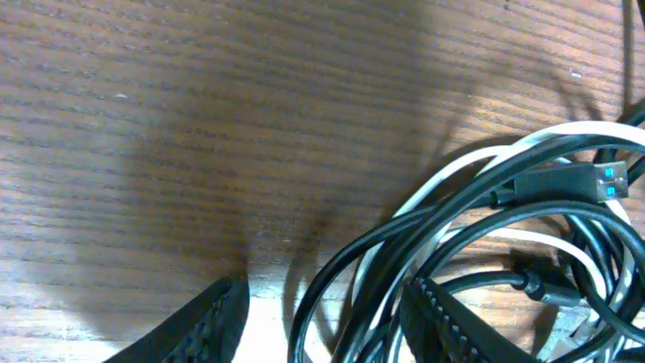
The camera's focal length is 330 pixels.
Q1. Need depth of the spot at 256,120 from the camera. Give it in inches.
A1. roughly 3.6in

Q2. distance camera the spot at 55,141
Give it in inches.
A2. roughly 3.1in

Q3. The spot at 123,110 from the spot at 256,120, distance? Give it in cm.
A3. roughly 3.3cm

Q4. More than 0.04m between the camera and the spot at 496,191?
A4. yes

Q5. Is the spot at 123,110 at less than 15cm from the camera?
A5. yes

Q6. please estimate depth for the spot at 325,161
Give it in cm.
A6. roughly 9.8cm

